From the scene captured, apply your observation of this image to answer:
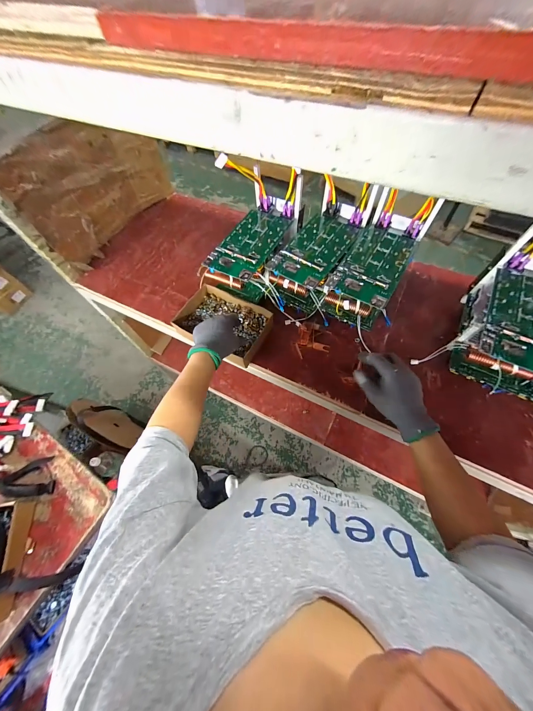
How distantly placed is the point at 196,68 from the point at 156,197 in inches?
35.23

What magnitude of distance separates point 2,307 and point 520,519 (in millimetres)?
3119

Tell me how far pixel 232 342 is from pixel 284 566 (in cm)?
35.3

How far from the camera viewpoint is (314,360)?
1.904ft

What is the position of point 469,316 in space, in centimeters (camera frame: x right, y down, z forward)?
(45.8, -8.8, 55.4)

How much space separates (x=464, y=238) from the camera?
2077mm

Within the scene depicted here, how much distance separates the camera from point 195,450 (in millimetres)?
1391

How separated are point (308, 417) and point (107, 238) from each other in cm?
95.3

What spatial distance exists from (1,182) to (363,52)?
77.2 centimetres

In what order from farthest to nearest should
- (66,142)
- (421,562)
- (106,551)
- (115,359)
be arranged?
(115,359)
(66,142)
(421,562)
(106,551)

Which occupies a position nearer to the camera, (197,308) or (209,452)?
(197,308)

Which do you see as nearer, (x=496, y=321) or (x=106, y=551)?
(x=106, y=551)

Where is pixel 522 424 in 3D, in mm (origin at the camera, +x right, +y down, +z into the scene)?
(509, 137, 487)

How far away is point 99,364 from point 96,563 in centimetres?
173.6

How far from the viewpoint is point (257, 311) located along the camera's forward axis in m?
0.617

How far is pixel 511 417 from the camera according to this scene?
49.3cm

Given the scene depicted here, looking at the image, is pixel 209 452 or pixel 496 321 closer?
pixel 496 321

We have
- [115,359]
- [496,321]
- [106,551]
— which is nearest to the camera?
[106,551]

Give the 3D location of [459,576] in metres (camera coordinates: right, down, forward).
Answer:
(0.176, 0.202, 0.224)

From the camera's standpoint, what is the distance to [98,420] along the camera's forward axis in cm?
115.6

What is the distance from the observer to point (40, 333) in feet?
6.086

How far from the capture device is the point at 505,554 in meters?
0.284

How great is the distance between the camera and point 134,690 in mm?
138
